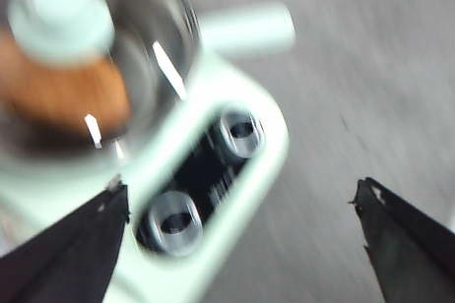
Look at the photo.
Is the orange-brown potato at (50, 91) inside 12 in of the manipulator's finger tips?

Yes.

